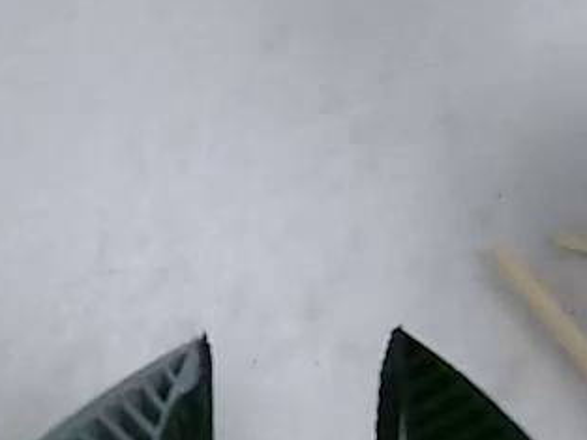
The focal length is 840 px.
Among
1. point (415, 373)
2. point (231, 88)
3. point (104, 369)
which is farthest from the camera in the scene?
point (231, 88)

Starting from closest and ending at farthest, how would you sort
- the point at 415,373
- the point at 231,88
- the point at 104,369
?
the point at 415,373 → the point at 104,369 → the point at 231,88

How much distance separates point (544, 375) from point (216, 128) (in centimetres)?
11.8

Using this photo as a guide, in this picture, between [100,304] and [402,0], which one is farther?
[402,0]

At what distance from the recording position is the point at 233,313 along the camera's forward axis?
0.717 ft

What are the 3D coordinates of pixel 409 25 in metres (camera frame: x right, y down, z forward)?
(0.036, -0.061, 0.264)

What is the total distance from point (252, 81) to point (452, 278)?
9.4cm

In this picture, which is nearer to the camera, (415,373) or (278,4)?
(415,373)

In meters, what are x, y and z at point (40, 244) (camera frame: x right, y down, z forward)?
(-0.074, 0.007, 0.244)

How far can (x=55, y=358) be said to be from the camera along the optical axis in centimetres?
22.2

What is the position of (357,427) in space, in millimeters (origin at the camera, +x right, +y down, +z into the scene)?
(15, 48, 197)

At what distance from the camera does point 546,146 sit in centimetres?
22.9

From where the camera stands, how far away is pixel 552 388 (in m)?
0.19

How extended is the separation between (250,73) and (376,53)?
1.56 inches

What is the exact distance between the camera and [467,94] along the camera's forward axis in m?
0.24

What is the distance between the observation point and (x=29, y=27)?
11.90 inches

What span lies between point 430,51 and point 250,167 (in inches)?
2.57

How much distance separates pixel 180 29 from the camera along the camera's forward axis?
28.5cm

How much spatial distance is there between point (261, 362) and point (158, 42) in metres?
0.13

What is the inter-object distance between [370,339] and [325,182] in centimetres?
4.9

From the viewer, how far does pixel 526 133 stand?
232mm

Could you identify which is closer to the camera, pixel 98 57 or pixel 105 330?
pixel 105 330

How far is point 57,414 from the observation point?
0.21 m
